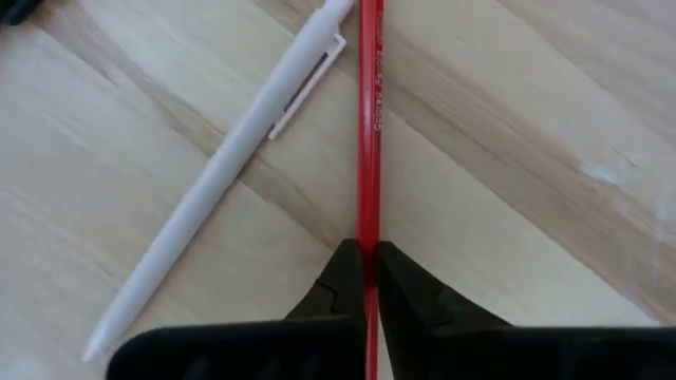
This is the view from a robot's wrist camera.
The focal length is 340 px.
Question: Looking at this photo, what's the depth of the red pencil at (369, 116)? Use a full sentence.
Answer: From the viewpoint of this photo, the red pencil at (369, 116) is 10.0 centimeters away.

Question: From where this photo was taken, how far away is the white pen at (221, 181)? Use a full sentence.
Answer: The range from the camera to the white pen at (221, 181) is 10.8 centimeters.

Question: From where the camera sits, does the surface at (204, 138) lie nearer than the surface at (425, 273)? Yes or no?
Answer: no

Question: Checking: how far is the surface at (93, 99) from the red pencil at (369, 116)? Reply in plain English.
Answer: Straight-line distance, the surface at (93, 99) to the red pencil at (369, 116): 8.8 centimeters.

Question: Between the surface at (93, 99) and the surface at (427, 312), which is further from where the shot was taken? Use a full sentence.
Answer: Of the surface at (427, 312) and the surface at (93, 99), the camera is farther from the surface at (93, 99).

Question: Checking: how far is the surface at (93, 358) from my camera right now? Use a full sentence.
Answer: The photo places the surface at (93, 358) at a depth of 11.4 centimeters.

